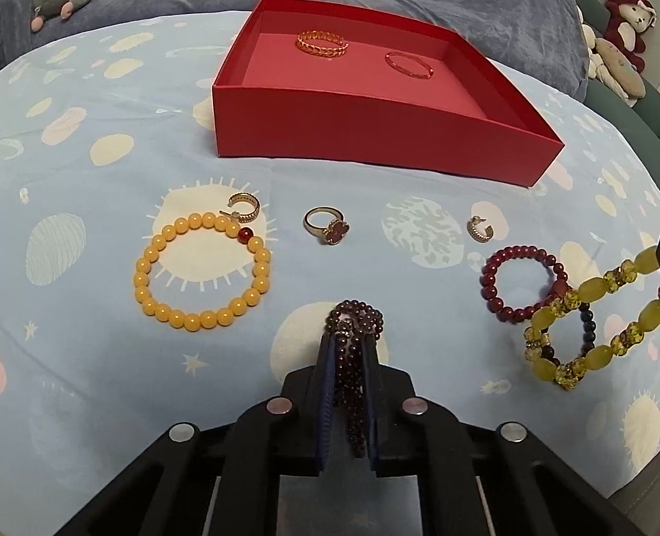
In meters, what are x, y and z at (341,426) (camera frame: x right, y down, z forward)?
(0.004, 0.063, 0.117)

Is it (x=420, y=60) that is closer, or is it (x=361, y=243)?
(x=361, y=243)

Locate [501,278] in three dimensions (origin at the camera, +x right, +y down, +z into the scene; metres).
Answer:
(0.101, 0.007, 0.170)

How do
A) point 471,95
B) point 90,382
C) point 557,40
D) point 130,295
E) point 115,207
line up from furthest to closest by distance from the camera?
point 557,40
point 471,95
point 115,207
point 130,295
point 90,382

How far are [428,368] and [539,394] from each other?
0.070 metres

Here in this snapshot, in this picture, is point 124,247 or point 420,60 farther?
point 420,60

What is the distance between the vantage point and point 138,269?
0.435 ft

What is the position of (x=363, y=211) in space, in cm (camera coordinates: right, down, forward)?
(1.8, -3.2, 17.5)

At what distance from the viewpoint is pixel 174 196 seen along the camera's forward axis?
16.0cm

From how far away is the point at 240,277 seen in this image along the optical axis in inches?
5.65

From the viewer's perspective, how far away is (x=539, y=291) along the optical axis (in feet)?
0.557

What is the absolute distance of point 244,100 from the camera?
14.7 centimetres

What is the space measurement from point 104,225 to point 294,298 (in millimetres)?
113

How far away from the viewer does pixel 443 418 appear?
72mm

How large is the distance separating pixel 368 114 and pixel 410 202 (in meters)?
0.058

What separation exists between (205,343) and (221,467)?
0.066m

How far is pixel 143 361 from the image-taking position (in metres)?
0.115

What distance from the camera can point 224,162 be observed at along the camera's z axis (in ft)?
0.585

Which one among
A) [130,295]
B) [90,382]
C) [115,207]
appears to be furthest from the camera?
[115,207]

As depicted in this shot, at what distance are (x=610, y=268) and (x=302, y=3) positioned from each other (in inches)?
16.18

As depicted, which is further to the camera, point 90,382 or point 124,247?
point 124,247

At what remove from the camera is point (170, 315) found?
4.89 inches

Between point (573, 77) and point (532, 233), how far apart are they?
47.72 inches
